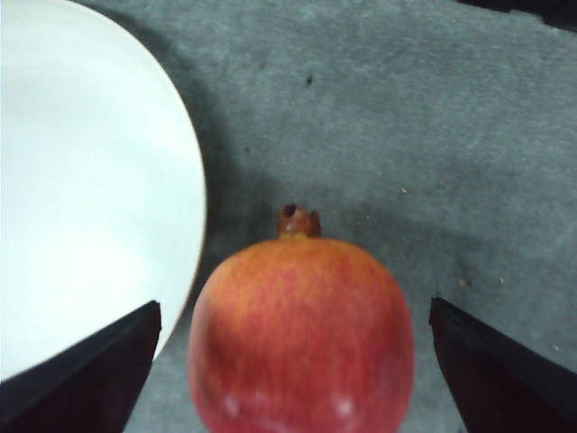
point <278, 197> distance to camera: 7.3 inches.
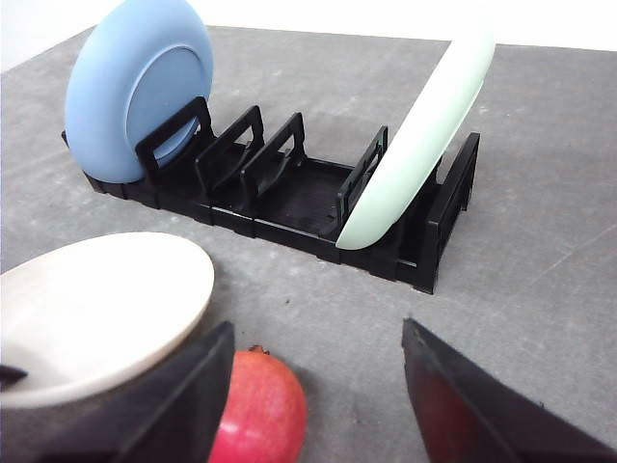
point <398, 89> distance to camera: 23.4 inches.
